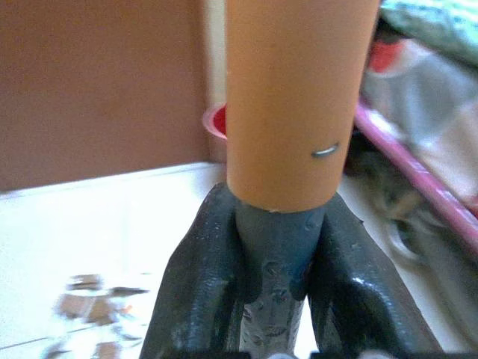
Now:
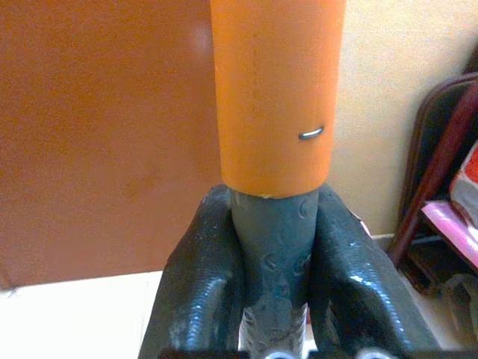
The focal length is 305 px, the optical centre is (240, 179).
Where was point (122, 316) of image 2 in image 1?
[107, 205]
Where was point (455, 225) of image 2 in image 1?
[363, 111]
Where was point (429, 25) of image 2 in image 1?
out of view
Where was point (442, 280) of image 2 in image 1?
[360, 161]
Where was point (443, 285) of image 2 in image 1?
[360, 165]
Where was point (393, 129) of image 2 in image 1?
hidden
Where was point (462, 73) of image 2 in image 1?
out of view
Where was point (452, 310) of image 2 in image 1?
[365, 183]
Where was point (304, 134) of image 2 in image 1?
moved
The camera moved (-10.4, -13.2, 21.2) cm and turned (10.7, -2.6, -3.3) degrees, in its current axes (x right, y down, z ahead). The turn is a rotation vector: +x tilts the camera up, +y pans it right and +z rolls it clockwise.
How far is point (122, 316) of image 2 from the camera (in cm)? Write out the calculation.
Match in image 1: (107, 205)
Lens distortion: small
With the camera's turn undone = (107, 205) rotated by (-10.7, 2.6, 3.3) degrees = (116, 255)
Disparity in y = 255 - 316 = -61 px
Pixels from centre = 255 - 179 = 76 px
Depth = (focal length * move down - pixels from centre * move ahead) / disparity = (305 * (-13.2) - 76 * 21.2) / (-61) = (-4026 - 1611.2) / (-61) = -5637.2 / (-61) = 92.4 cm
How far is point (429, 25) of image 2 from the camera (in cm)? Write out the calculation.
Match in image 1: out of view, so can't triangulate
Depth by eye: about 74.6 cm
